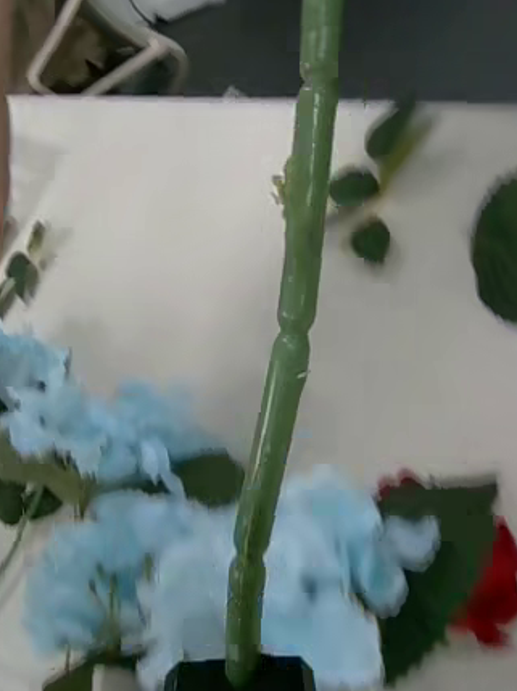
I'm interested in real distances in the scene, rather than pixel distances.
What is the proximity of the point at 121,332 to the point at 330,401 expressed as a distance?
259 mm

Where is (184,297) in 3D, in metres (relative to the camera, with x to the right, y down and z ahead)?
(-0.066, -0.043, 0.565)

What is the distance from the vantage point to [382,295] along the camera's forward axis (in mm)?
433

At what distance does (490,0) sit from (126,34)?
860mm

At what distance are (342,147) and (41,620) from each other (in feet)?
1.345

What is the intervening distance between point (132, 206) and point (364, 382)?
15.12 inches

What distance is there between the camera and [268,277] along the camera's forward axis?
509mm

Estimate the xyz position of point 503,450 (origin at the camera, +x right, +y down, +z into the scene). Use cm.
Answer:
(13.0, 5.6, 34.2)

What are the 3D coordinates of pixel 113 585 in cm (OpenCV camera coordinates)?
(-8.8, 14.6, 37.5)

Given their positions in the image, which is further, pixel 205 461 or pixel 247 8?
pixel 247 8

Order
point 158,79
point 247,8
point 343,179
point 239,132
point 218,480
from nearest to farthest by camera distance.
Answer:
point 218,480
point 343,179
point 239,132
point 158,79
point 247,8

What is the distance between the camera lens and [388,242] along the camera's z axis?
16.97 inches

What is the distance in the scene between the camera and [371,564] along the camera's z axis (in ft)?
0.756

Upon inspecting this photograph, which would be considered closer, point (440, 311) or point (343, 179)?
point (440, 311)

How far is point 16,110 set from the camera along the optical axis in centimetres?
105.9

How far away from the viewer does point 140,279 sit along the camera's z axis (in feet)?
2.027

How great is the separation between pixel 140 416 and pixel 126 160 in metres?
0.442

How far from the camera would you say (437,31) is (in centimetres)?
160.2

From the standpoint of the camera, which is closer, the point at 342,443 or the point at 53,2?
the point at 342,443

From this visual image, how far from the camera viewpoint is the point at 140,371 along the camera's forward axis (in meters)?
0.558

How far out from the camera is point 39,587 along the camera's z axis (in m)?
0.374

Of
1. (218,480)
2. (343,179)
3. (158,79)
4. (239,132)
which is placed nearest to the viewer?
(218,480)

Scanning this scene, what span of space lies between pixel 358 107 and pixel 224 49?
1.911 metres
